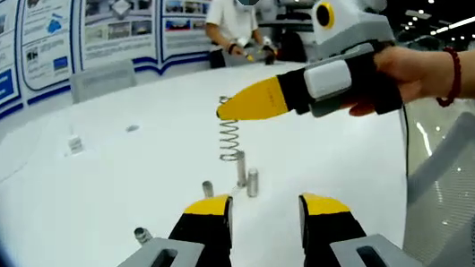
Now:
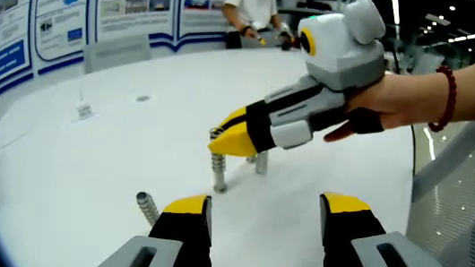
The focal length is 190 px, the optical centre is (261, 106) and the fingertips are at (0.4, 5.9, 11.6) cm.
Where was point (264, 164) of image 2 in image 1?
[256, 187]
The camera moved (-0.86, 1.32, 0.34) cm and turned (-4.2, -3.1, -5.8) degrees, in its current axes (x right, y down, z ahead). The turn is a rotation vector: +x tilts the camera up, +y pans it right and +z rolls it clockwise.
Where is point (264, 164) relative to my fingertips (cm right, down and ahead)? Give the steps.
In image 1: (256, 187)
Lens distortion: small
With the camera's turn undone = (256, 187) rotated by (4.2, 3.1, 5.8) degrees = (259, 171)
Parallax in y = 171 - 164 = 7 px, too small to triangulate
Estimated depth ≈ 25.8 cm
Right of the camera ≈ 0.4 cm
Down from the camera ≈ 8.2 cm
Offset = (right, down, depth) - fingertips = (0.4, 8.2, 25.8) - (0.4, 5.9, 11.6) = (0.0, 2.3, 14.2) cm
Between the fingers? no
